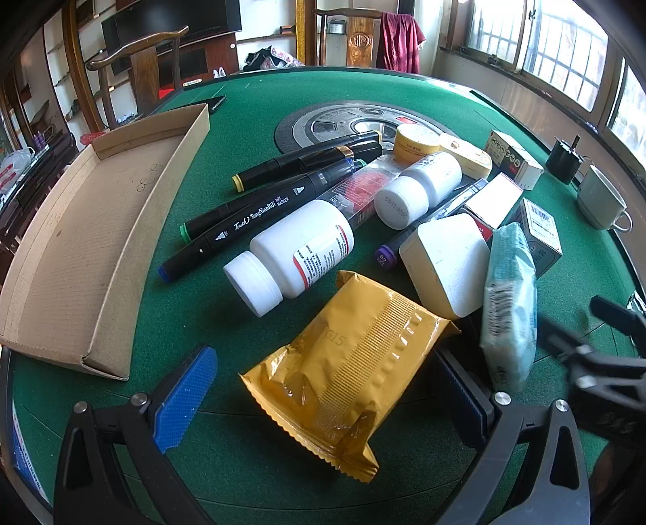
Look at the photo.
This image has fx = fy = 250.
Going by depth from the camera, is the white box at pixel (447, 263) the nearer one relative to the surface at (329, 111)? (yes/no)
Yes.
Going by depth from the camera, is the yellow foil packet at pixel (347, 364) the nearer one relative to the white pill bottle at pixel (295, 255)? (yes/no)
Yes.
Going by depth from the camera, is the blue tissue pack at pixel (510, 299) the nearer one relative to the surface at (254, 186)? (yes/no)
Yes.
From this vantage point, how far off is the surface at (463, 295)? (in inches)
3.9 in.
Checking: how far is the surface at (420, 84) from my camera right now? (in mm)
419 mm.
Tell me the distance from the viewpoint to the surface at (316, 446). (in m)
0.075 m.
